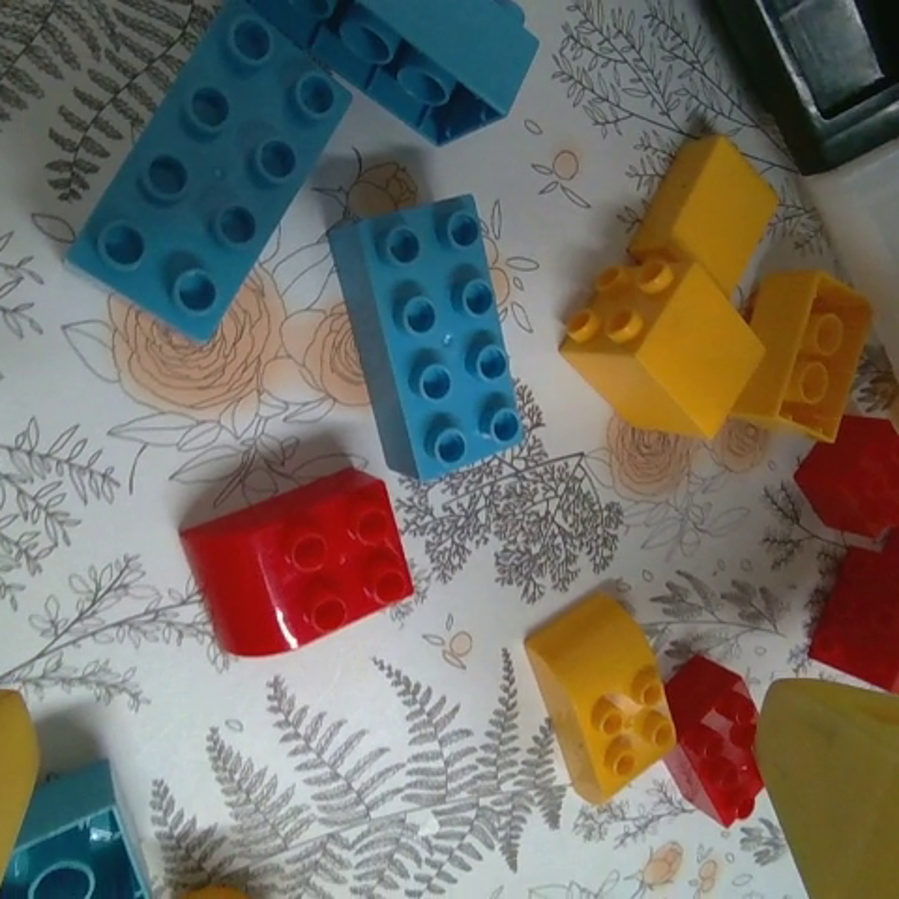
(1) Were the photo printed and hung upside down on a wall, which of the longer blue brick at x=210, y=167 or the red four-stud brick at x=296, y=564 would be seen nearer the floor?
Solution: The longer blue brick.
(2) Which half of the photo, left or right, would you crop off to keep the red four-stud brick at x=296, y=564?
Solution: Right.
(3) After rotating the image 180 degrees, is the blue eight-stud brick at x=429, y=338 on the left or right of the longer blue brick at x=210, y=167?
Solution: Left.
